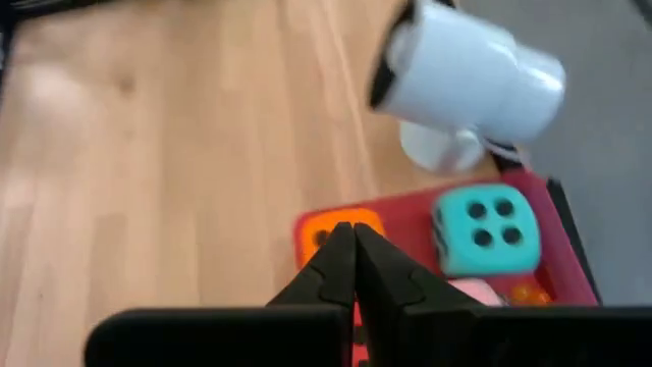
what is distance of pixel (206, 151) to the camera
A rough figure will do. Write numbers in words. Four hundred fifty-five millimetres.
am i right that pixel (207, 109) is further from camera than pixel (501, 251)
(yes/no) Yes.
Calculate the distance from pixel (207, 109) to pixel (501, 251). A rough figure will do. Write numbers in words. Four hundred twelve millimetres.
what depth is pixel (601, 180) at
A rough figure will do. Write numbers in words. Three hundred seventy-five millimetres.
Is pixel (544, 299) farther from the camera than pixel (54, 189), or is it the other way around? Pixel (54, 189).
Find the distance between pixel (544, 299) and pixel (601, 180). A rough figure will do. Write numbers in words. One hundred fifty-eight millimetres.
